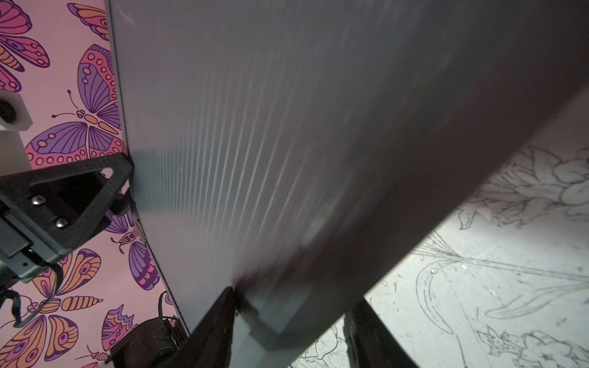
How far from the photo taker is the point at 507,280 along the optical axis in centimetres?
10.8

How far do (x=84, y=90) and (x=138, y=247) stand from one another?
1.274 ft

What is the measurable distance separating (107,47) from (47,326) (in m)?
0.62

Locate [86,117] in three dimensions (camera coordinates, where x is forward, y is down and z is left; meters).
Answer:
(0.479, -0.135, 0.470)

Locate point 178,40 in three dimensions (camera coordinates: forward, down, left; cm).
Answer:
(7.6, -4.8, 4.1)

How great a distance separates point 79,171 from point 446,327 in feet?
0.97

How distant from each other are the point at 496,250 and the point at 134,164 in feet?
0.87

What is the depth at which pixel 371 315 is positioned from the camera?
0.244 ft

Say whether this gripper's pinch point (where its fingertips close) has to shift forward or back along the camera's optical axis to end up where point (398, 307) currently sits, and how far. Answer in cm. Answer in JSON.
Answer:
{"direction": "forward", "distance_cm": 5.6}

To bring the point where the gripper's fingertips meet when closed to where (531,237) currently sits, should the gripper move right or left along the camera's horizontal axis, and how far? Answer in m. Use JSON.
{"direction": "right", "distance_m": 0.114}

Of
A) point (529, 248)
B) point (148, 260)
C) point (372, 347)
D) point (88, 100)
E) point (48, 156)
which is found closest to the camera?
point (372, 347)

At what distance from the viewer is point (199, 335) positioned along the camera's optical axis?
2.63 inches

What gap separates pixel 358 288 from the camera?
2.51 inches

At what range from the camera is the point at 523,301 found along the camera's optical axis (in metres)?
0.10

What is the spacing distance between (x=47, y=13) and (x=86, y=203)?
1.649ft

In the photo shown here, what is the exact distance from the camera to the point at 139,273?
1.969ft

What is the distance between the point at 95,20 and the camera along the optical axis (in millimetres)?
472

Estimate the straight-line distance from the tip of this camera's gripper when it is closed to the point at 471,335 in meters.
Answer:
0.12

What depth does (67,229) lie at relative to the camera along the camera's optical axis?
6.66 inches

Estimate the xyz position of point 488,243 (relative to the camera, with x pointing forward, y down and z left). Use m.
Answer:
(0.109, 0.031, -0.105)

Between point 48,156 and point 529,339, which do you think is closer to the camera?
point 529,339

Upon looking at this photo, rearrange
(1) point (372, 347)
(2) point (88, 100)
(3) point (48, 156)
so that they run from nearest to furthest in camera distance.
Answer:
(1) point (372, 347) < (3) point (48, 156) < (2) point (88, 100)

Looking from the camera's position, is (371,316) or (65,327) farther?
(65,327)

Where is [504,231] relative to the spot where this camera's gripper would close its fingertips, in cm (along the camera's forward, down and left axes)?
(0.9, -2.7, -10.8)

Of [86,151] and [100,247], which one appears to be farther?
[100,247]

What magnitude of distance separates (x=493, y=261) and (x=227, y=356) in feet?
0.45

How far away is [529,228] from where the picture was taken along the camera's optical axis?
0.10 m
